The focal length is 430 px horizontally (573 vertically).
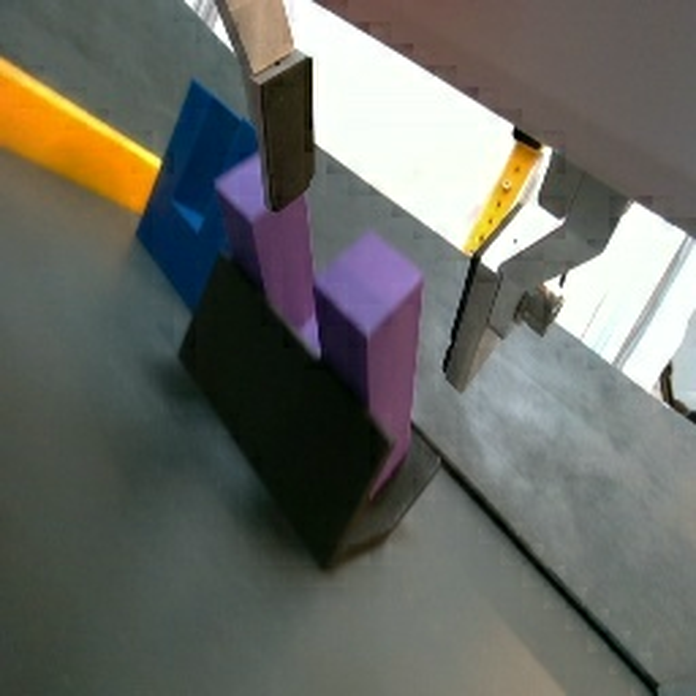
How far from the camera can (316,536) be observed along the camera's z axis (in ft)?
0.564

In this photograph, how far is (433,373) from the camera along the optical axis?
0.429 metres

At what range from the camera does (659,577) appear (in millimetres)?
325

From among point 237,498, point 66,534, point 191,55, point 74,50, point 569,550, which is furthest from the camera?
point 191,55

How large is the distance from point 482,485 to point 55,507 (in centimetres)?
32.6

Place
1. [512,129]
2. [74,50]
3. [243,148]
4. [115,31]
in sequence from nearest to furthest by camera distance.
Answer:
[243,148] → [74,50] → [115,31] → [512,129]

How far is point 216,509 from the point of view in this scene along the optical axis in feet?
0.512

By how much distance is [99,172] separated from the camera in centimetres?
34.1

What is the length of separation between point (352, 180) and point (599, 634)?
0.480m

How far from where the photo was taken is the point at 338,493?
0.553 feet

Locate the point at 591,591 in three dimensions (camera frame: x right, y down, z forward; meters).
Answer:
(0.191, 0.137, 0.321)

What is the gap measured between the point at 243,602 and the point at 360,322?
78 mm

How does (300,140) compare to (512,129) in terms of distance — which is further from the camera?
(512,129)

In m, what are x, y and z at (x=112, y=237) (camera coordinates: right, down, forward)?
(-0.159, -0.059, 0.296)

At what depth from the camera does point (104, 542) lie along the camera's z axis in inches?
4.61

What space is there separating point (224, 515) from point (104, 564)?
4.9 centimetres

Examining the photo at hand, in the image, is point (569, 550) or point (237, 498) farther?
point (569, 550)

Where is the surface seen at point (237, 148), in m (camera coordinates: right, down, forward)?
(-0.066, -0.099, 0.277)

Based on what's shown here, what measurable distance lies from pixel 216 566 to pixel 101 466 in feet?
0.146

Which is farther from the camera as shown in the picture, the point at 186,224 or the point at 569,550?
the point at 569,550

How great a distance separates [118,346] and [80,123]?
0.650 ft

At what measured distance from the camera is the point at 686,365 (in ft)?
2.878

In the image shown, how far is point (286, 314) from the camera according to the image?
222 mm
